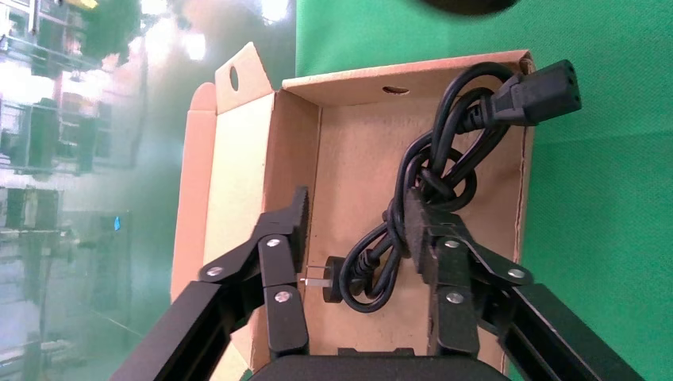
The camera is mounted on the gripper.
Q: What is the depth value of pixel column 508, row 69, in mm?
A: 163 mm
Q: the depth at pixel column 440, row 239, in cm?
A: 12.5 cm
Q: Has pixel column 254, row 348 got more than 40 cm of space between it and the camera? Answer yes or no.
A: no
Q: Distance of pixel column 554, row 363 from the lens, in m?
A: 0.086 m
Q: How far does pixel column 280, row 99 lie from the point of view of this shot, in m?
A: 0.261 m
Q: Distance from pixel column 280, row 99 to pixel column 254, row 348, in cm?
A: 18.7 cm
